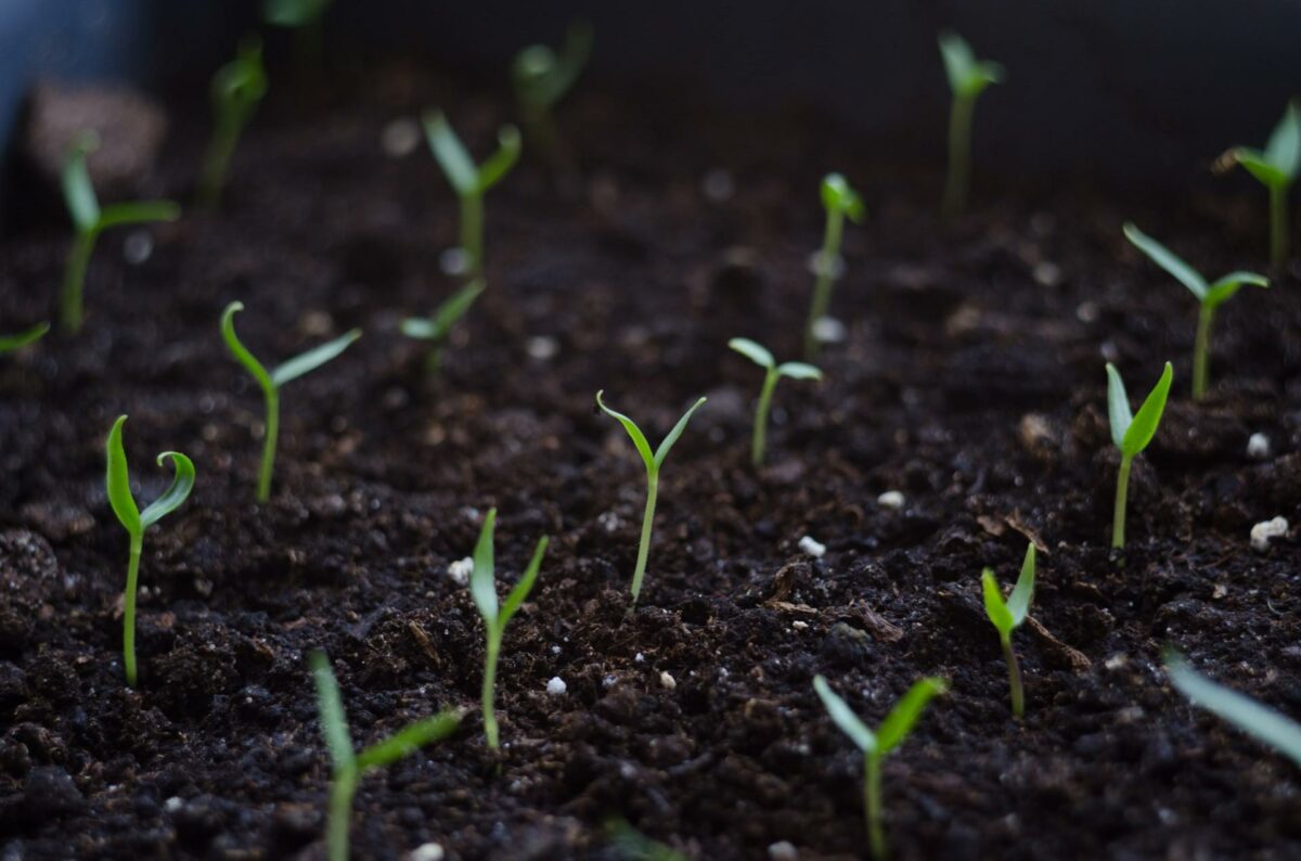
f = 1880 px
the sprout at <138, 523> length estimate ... 4.3 cm
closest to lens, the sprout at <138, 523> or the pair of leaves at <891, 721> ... the pair of leaves
